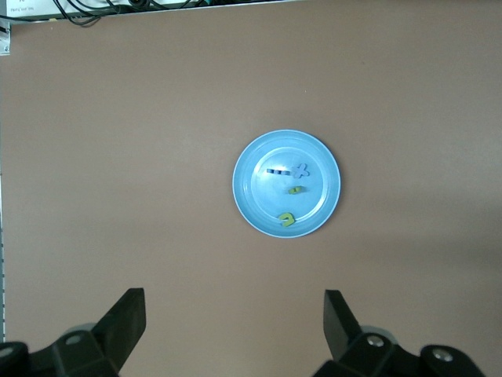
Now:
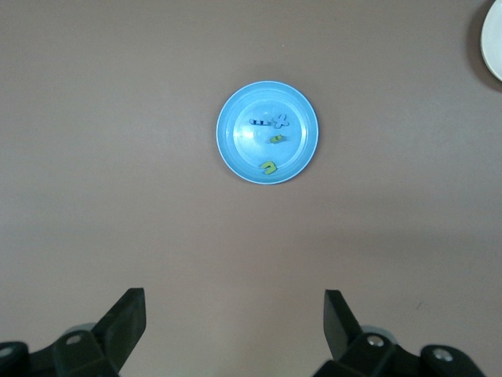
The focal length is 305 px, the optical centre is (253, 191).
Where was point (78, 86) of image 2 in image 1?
[107, 130]
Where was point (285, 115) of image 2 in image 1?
[306, 165]
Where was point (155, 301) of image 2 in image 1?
[168, 347]
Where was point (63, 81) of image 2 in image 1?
[94, 126]
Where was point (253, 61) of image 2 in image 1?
[274, 108]
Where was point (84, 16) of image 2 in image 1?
[115, 65]
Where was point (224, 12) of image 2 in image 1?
[245, 59]
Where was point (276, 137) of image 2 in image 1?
[295, 188]
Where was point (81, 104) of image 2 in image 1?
[108, 147]
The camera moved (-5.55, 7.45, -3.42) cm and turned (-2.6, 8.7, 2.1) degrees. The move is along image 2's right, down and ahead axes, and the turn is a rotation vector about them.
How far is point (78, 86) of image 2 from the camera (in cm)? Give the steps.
Match in image 1: (107, 130)
Lens distortion: small
Without the rotation = (107, 130) rotated by (2.6, -8.7, -2.1) degrees = (40, 116)
Shift in x = 40 − 78 = -38 px
Pixels from centre = 40 − 253 = -213 px
Depth = (focal length × move right − pixels from centre × move ahead) ÷ shift = (305 × (-5.55) − (-213) × (-3.42)) ÷ (-38) = (-1692.75 − 728.46) ÷ (-38) = -2421.21 ÷ (-38) = 63.7 cm
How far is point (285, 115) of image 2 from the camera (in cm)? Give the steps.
Match in image 1: (306, 165)
Lens distortion: small
Without the rotation = (306, 165) rotated by (2.6, -8.7, -2.1) degrees = (258, 150)
Shift in y = 150 − 115 = 35 px
Pixels from centre = 150 − 191 = -41 px
Depth = (focal length × move down − pixels from centre × move ahead) ÷ shift = (305 × 7.45 − (-41) × (-3.42)) ÷ 35 = (2272.25 − 140.22) ÷ 35 = 2132.03 ÷ 35 = 60.9 cm
